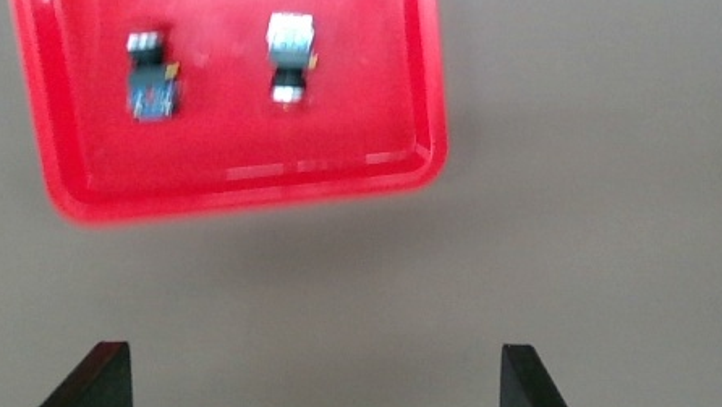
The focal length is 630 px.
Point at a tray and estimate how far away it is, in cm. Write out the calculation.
Pixel: (224, 172)
Endpoints: (23, 63), (439, 26)
Size in pixels = √((439 − 23)² + (63 − 26)²) = 418 px
Physical size ≈ 33.4 cm
Distance from the camera = focal length × physical size / size in pixels = 630 × 33.4 / 418 = 50.3 cm
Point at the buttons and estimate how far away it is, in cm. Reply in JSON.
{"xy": [154, 78], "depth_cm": 49.6}
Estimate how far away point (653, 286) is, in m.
0.59
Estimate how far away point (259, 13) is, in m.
0.53
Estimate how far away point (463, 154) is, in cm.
55.5
